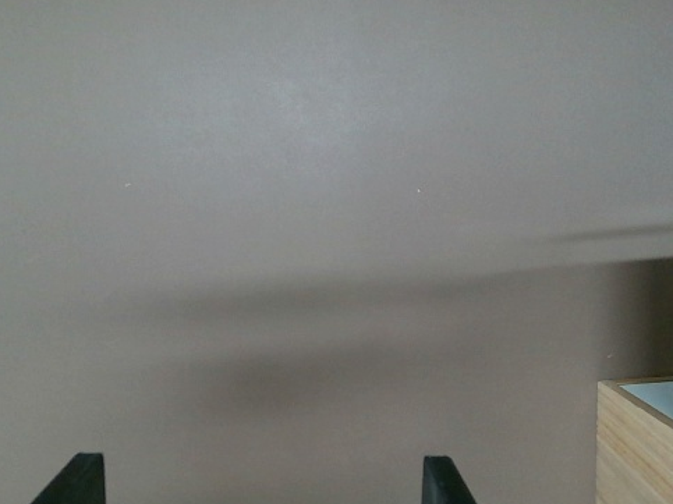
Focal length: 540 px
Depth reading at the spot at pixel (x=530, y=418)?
about 557 mm
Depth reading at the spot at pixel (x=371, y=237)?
about 520 mm
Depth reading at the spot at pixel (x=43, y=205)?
about 492 mm
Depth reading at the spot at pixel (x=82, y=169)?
about 490 mm
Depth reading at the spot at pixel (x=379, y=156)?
about 510 mm
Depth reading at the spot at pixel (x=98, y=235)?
about 500 mm
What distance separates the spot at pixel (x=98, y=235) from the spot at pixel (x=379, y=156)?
about 277 mm
